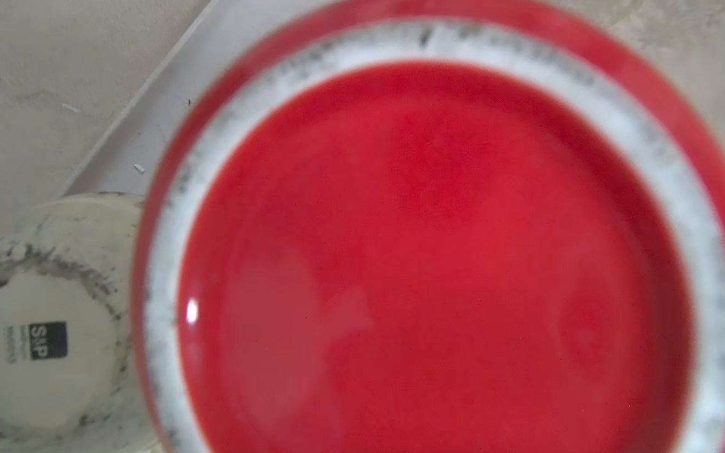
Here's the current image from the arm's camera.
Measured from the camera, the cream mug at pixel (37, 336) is 119 millimetres away.
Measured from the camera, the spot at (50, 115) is 208 millimetres away.
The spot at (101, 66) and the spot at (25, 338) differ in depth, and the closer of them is the spot at (25, 338).
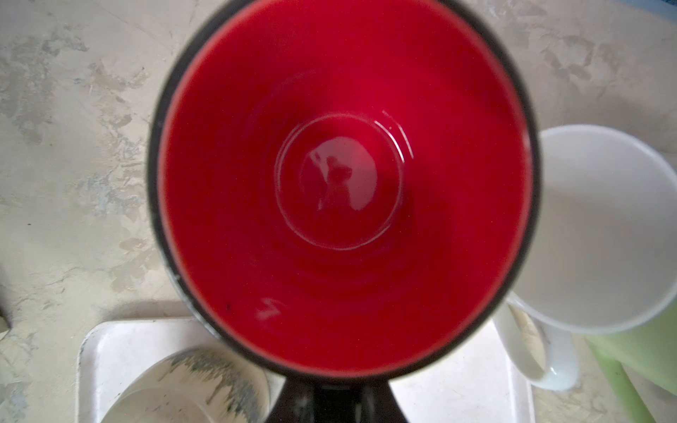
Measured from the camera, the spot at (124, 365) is 224 millimetres away.
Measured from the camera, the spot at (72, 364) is 233 millimetres away.
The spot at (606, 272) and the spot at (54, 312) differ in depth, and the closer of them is the spot at (606, 272).
